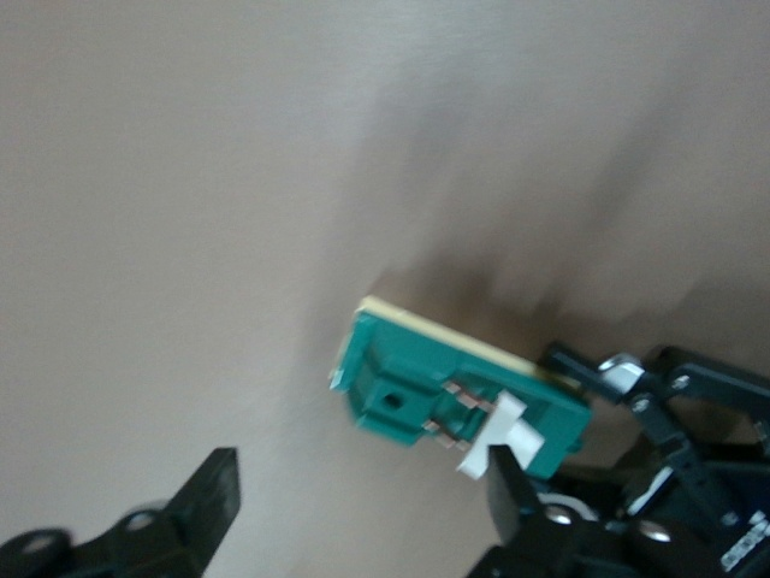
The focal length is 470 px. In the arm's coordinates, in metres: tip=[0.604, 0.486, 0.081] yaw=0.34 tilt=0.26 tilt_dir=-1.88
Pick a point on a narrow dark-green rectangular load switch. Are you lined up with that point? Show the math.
Narrow dark-green rectangular load switch: at (415, 378)
Spot straight below the gripper: (375, 402)
Error right in the picture ≈ 0.017 m
Error up in the picture ≈ 0.012 m
Picture right, in the arm's axes = (cos(yaw), sin(yaw)) = (cos(0.34), sin(0.34)) = (0.943, 0.333)
Picture up, in the arm's axes = (-sin(yaw), cos(yaw)) = (-0.333, 0.943)
Move = error right × picture right + error up × picture up = 0.017 × (0.943, 0.333) + 0.012 × (-0.333, 0.943) = (0.012, 0.017) m
Goal = tip + move = (0.604, 0.486) + (0.012, 0.017) = (0.616, 0.503) m
Length of the move = √(0.012² + 0.017²) = 0.021 m
Lined up (within 0.02 m)? 0.021 ≥ 0.02, so no
